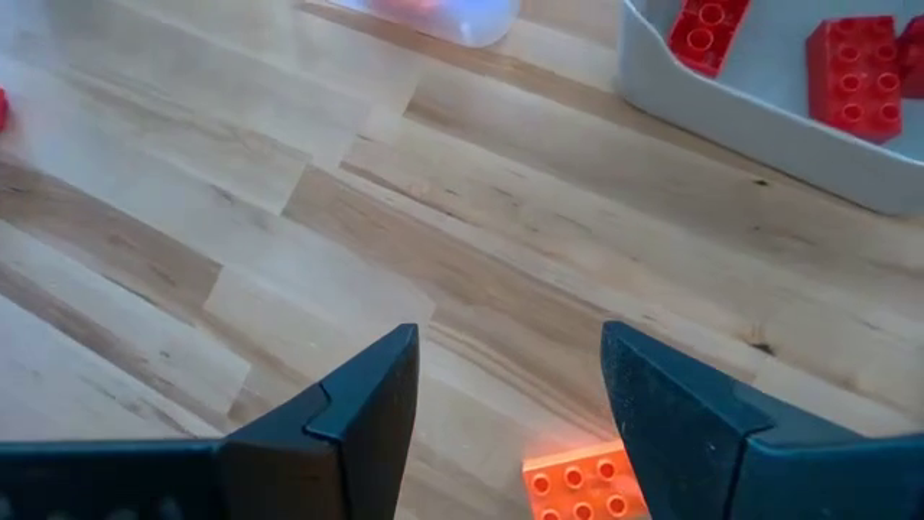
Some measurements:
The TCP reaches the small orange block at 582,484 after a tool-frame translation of 4.2 cm to the right, 12.2 cm down and 7.6 cm forward.
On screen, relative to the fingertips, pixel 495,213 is higher.
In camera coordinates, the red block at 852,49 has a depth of 24.0 cm.
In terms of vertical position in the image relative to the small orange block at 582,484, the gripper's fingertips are further up.
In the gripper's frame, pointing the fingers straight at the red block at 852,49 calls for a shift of 18.6 cm to the right and 7.4 cm up.
